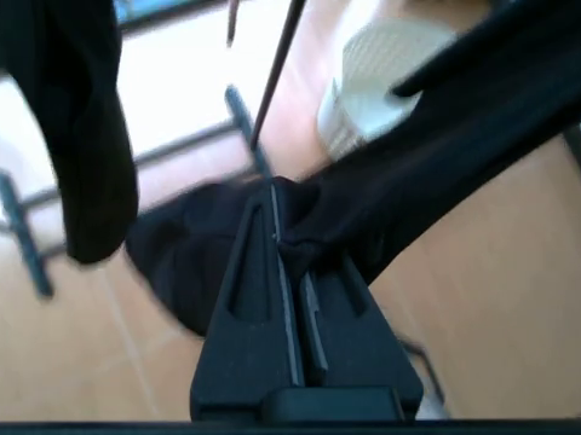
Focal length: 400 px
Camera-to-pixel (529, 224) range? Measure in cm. 147 cm
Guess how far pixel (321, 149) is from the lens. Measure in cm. 133 cm
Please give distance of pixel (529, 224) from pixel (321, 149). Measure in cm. 79 cm
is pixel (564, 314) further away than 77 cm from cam Yes
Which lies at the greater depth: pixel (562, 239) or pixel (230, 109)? Pixel (562, 239)
